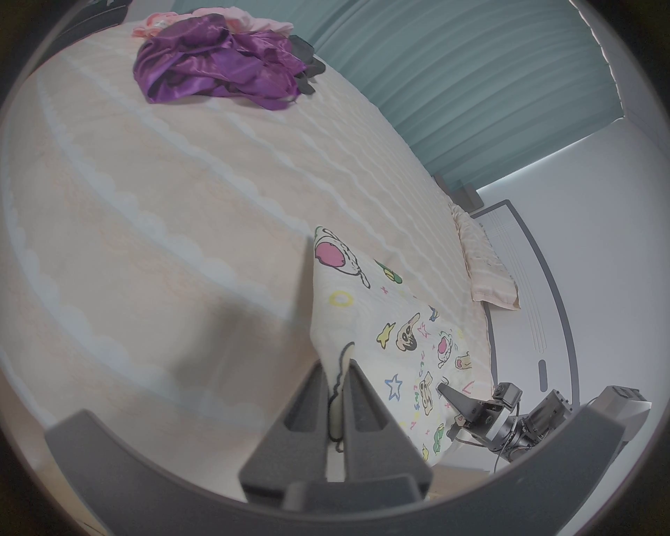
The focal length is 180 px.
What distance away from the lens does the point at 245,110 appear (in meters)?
0.169

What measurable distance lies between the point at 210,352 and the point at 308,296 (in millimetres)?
83

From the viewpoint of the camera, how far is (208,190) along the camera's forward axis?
118 mm

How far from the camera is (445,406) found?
0.182m

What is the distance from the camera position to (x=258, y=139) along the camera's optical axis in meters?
0.168

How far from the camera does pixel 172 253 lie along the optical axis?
0.295 feet

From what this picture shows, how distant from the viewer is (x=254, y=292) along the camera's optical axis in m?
0.120

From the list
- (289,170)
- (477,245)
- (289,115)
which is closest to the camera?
(289,170)

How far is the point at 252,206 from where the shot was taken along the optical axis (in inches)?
5.52

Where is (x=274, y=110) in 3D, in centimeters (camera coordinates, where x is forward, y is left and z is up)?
(20.6, 8.8, 23.3)

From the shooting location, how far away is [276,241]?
0.478 feet

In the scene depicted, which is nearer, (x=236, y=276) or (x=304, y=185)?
(x=236, y=276)

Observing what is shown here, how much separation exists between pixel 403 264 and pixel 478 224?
1197 millimetres

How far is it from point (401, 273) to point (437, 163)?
1.585 m

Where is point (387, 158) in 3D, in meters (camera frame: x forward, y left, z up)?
(0.462, -0.153, 0.316)

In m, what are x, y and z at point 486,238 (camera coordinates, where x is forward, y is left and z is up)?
(1.000, -1.037, 0.200)

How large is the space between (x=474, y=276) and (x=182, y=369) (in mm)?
952

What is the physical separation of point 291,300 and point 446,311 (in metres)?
0.373

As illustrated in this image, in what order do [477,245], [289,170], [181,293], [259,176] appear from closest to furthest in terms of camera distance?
[181,293], [259,176], [289,170], [477,245]

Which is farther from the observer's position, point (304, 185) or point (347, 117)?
point (347, 117)

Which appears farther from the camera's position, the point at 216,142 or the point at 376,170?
the point at 376,170

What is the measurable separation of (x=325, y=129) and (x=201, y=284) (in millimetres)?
322

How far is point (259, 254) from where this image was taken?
13.2 centimetres
